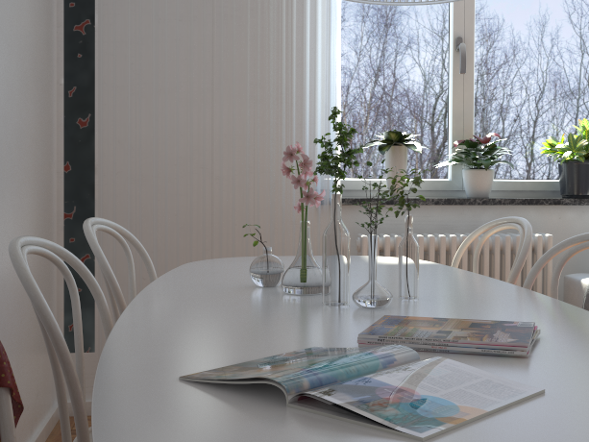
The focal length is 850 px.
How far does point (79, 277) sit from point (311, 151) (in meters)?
1.13

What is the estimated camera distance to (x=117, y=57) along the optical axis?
11.9ft

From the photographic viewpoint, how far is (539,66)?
13.6 ft

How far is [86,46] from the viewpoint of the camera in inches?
146

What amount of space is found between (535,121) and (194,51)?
1.72 metres

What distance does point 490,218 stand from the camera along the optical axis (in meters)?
3.91

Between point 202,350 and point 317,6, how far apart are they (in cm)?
264

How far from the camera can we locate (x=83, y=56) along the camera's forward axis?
12.2 ft

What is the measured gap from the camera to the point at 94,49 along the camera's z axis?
372 cm

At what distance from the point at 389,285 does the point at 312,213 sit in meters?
1.67

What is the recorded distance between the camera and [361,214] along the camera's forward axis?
385 cm

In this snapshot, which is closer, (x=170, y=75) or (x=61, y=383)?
(x=61, y=383)

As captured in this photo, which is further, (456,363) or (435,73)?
(435,73)

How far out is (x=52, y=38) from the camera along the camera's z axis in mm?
3585

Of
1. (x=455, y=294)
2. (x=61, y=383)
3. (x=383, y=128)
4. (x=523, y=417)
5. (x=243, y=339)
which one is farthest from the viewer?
(x=383, y=128)

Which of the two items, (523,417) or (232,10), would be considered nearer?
(523,417)

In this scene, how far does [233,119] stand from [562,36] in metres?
1.73

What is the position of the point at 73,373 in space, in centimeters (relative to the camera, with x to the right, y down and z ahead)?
(-39, 27, 158)

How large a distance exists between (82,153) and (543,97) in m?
2.21

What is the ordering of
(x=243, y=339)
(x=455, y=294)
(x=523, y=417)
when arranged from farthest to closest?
(x=455, y=294)
(x=243, y=339)
(x=523, y=417)

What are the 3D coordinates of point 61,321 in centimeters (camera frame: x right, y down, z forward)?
(-99, 43, 376)

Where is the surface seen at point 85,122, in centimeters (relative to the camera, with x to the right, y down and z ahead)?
(-89, -42, 372)

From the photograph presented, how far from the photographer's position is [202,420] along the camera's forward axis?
980 mm
